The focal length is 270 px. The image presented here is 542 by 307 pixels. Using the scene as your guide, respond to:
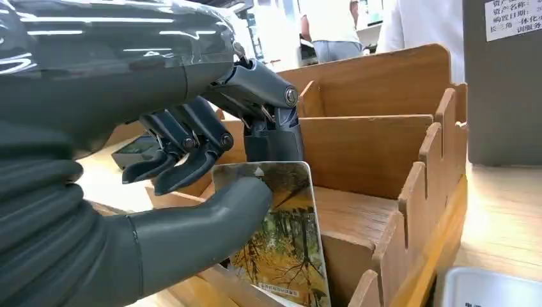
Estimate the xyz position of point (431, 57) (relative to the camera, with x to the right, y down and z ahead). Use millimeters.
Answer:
(104, -65, 180)

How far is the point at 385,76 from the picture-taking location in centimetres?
20.3

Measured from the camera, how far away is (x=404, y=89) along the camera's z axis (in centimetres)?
19.9

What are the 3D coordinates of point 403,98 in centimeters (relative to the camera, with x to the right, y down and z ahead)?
(9.5, -4.2, 20.3)

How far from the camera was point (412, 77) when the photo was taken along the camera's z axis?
0.193m

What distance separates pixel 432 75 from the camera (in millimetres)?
184

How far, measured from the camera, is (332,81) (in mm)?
231

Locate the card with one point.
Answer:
[284, 240]

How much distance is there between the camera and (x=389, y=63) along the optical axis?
198 mm

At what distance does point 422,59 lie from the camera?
18.4cm

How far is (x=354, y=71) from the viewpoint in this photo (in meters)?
0.216
